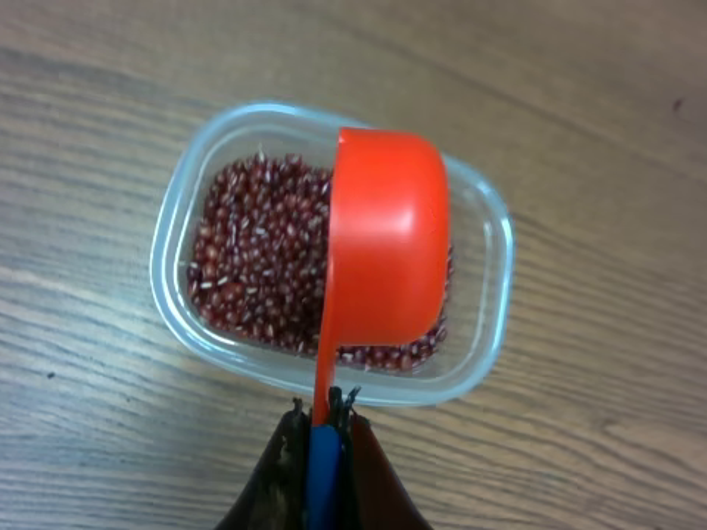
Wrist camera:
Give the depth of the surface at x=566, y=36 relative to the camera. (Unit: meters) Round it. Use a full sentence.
The surface at x=566, y=36 is at a depth of 0.37 m.
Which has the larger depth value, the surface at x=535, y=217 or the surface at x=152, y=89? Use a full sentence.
Of the surface at x=535, y=217 and the surface at x=152, y=89, the more remote from the camera is the surface at x=535, y=217.
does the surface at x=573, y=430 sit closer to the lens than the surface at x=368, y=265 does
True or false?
False
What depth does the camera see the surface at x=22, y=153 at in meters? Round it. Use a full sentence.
Looking through the camera, the surface at x=22, y=153 is about 0.24 m away.
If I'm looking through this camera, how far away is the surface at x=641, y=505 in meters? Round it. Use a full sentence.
The surface at x=641, y=505 appears at a camera distance of 0.32 m.
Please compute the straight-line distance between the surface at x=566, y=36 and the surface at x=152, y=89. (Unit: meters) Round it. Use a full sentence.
Going straight from the surface at x=566, y=36 to the surface at x=152, y=89 covers 0.30 m.
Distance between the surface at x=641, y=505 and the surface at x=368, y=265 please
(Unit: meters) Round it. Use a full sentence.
A straight line from the surface at x=641, y=505 to the surface at x=368, y=265 would be 0.33 m long.
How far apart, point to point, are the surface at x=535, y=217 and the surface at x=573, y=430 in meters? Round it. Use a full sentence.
Measured point to point, the surface at x=535, y=217 and the surface at x=573, y=430 are 0.14 m apart.
